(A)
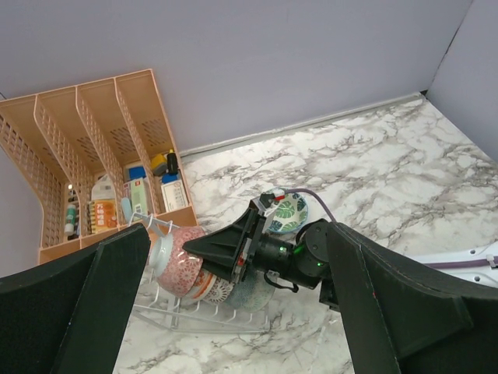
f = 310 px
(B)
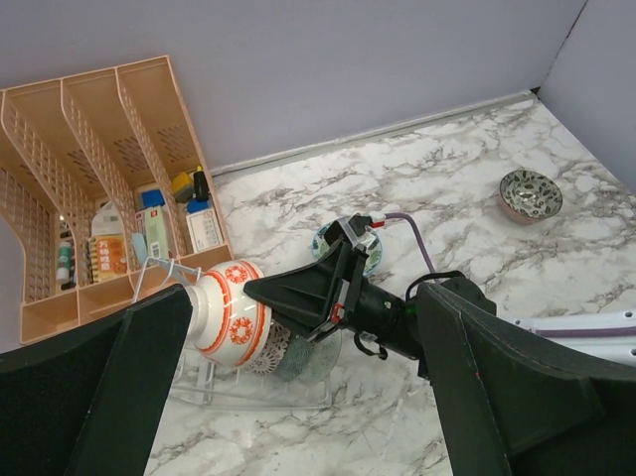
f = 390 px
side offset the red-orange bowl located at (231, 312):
left by 0.076 m
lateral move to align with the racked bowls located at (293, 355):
left by 0.027 m
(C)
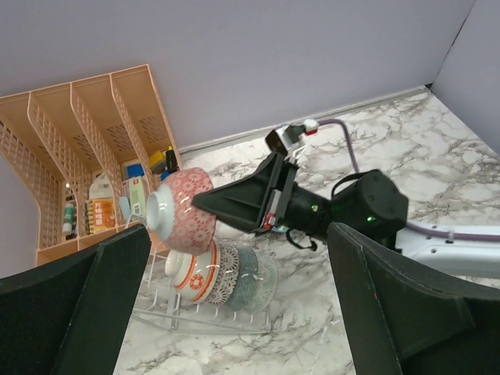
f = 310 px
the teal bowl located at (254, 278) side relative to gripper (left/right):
right
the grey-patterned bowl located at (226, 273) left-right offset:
left by 0.033 m
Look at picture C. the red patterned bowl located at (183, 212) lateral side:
left
